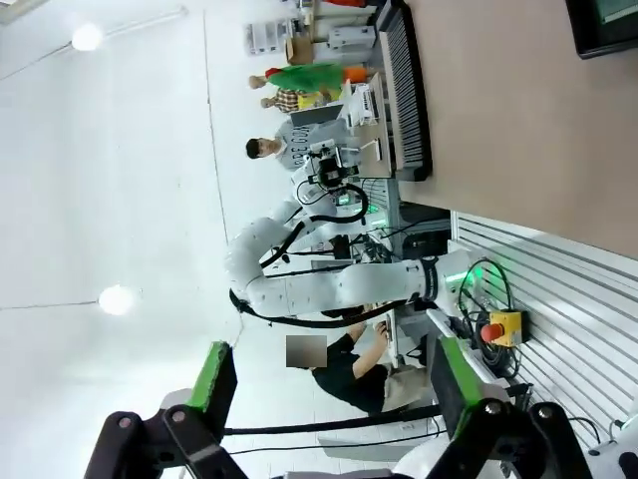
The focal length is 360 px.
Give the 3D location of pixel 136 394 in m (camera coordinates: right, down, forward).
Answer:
(-2.449, 1.956, 4.074)

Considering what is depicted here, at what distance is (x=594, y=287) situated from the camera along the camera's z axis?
1.571 ft

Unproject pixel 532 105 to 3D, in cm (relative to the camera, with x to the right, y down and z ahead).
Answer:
(27.9, -18.6, 38.9)

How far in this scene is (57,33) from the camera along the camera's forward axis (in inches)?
156.95

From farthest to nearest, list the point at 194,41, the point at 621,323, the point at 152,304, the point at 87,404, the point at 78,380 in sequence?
1. the point at 152,304
2. the point at 194,41
3. the point at 78,380
4. the point at 87,404
5. the point at 621,323

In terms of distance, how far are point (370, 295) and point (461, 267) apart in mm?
274

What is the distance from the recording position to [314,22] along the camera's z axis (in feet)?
14.284

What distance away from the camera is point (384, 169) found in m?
2.042

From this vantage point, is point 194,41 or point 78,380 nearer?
point 78,380

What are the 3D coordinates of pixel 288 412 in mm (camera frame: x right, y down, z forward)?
(-357, 1862, 3760)

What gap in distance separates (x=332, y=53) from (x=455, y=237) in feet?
15.935

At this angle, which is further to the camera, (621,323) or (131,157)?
(131,157)

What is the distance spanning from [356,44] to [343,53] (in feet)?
0.854

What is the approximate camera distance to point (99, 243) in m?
5.290

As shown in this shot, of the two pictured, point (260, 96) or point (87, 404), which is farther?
point (260, 96)

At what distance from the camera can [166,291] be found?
18.543 feet

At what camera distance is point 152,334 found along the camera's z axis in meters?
5.766

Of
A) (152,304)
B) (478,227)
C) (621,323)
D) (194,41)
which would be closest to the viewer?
(621,323)

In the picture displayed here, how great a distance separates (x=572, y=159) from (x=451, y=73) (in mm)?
374

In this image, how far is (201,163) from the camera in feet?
17.351

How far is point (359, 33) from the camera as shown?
4641mm

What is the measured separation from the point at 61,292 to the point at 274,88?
16.595 ft

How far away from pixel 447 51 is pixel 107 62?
20.125 ft
